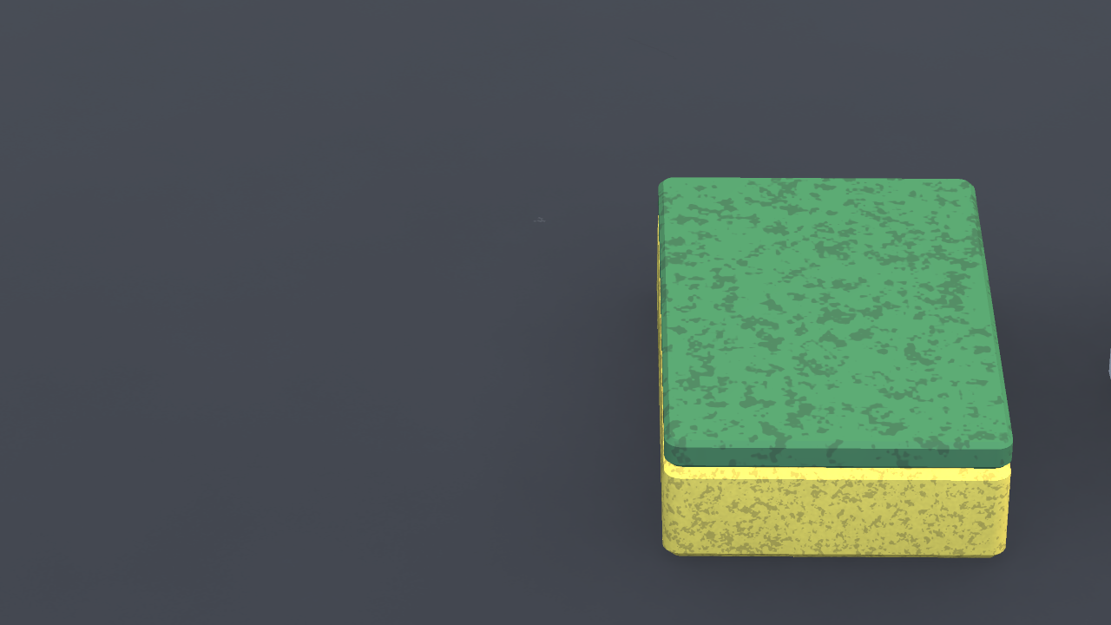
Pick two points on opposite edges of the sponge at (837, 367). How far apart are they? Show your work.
Actual size ≈ 6.6 cm
Endpoints: (659, 366), (1002, 368)
Size in the image = √((1002 − 659)² + (368 − 366)²) = 343 px
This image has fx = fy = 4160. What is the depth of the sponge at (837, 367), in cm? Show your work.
Depth = focal length × actual size ÷ size in the image = 4160 × 6.6 ÷ 343 = 80.0 cm
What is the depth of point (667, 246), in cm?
83.6
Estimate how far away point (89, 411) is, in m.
0.83
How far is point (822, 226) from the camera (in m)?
0.84
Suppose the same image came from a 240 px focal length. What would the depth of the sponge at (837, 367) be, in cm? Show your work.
Depth = focal length × actual size ÷ size in the image = 240 × 6.6 ÷ 343 = 4.6 cm
